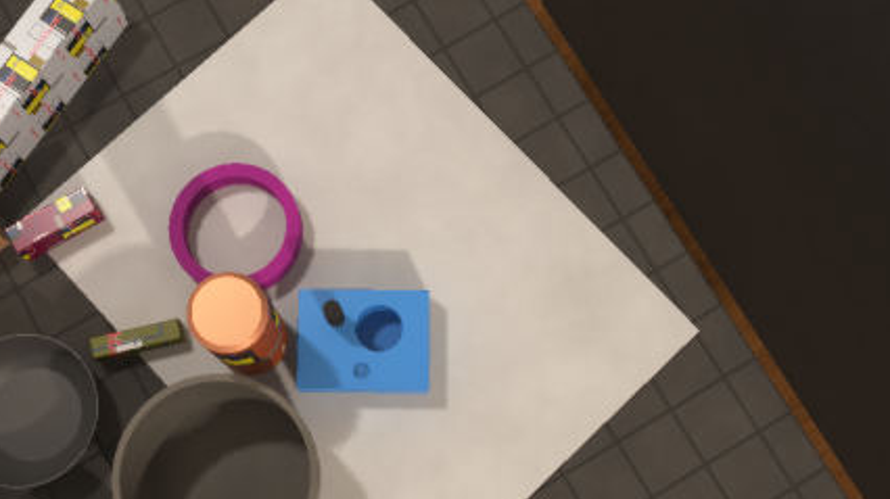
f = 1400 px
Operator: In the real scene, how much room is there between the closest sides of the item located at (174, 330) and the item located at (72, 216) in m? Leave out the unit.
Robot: 0.078
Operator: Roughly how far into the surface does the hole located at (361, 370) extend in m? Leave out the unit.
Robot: 0.005
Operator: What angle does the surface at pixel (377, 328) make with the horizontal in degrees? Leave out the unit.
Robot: 1
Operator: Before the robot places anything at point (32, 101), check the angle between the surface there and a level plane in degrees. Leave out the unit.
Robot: 89
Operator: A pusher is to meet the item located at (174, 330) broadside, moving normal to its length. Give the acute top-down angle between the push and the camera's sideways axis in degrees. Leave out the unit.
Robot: 74
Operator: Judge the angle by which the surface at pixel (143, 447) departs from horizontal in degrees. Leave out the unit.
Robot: 86
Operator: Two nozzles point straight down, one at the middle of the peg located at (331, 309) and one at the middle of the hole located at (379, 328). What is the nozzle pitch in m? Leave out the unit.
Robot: 0.032
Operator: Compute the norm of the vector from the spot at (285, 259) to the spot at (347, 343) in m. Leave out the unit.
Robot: 0.078
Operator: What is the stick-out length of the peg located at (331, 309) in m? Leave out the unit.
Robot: 0.039
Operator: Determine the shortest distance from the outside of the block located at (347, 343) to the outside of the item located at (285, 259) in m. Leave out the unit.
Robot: 0.020
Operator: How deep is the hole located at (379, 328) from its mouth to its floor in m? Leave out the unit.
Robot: 0.027
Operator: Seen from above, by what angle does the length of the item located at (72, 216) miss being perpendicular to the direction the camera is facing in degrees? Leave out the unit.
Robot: 30
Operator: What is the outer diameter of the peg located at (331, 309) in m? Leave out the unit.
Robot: 0.013
